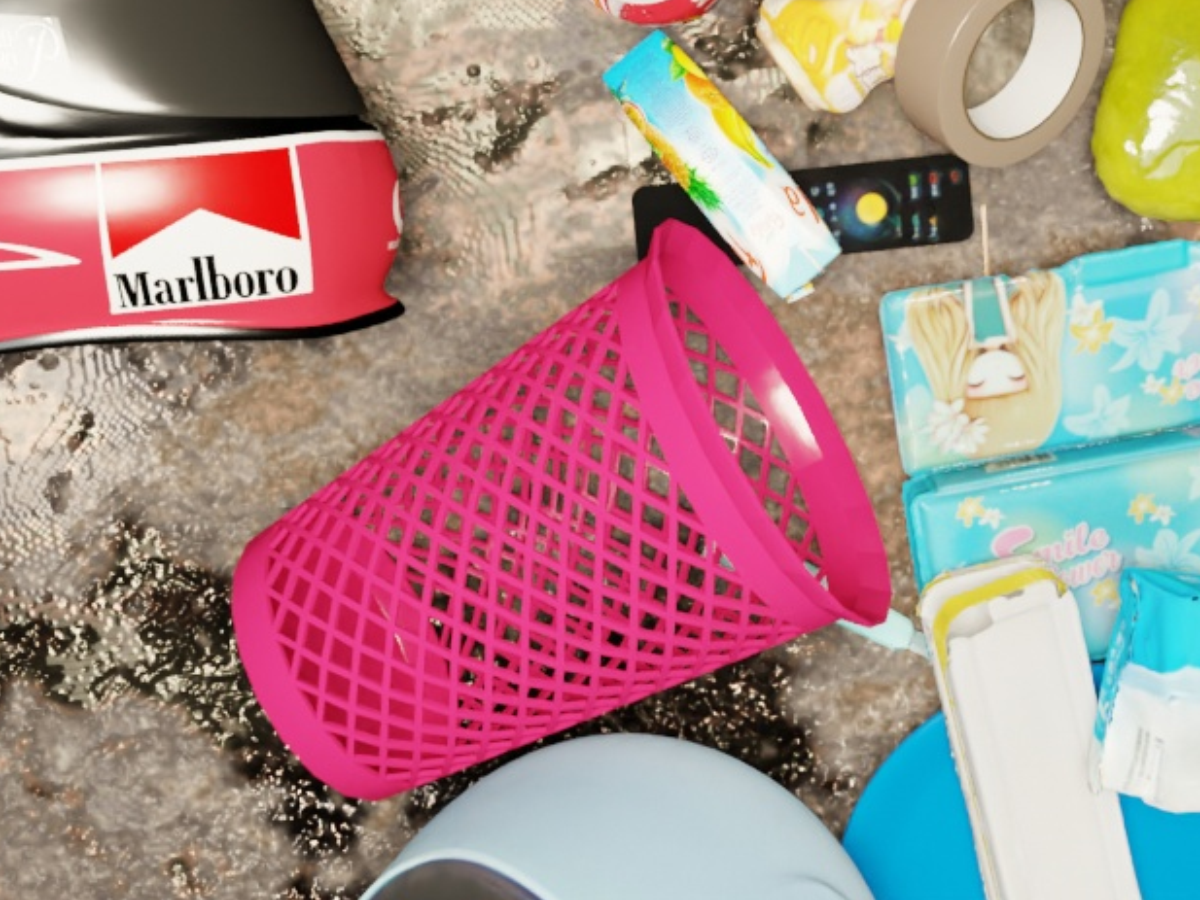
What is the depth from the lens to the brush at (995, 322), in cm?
80.6
